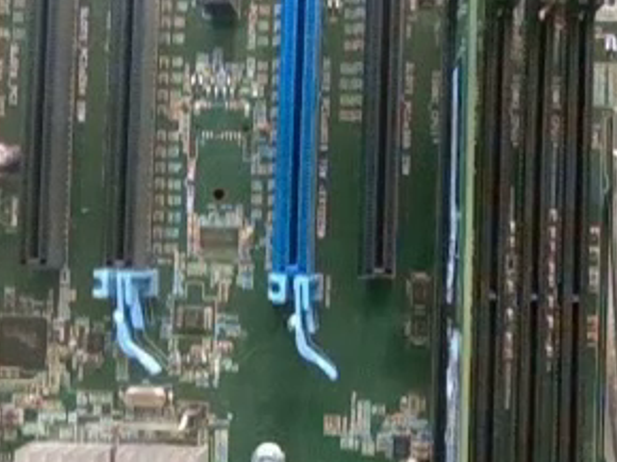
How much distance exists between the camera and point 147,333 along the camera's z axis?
215mm

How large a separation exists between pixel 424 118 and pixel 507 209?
0.103 feet

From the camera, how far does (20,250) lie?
0.682ft

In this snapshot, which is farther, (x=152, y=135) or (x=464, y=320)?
(x=152, y=135)

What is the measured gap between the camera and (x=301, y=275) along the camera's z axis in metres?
0.202

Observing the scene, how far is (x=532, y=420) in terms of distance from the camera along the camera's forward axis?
0.202 metres

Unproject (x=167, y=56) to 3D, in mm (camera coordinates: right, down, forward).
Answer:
(-35, -44, 218)

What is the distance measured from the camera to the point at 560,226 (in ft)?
0.672

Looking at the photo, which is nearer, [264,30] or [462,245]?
[462,245]

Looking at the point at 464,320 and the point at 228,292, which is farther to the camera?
the point at 228,292

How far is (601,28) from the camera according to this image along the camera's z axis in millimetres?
208

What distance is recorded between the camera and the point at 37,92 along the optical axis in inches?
8.28

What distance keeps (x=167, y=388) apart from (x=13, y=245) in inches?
2.07

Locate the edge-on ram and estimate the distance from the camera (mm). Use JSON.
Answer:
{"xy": [456, 262], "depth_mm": 189}

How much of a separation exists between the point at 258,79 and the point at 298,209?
1.42 inches

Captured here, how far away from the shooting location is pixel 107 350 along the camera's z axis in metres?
0.216

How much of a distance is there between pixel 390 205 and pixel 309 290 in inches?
1.15

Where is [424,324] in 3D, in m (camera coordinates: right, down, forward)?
(0.029, 0.024, 0.209)
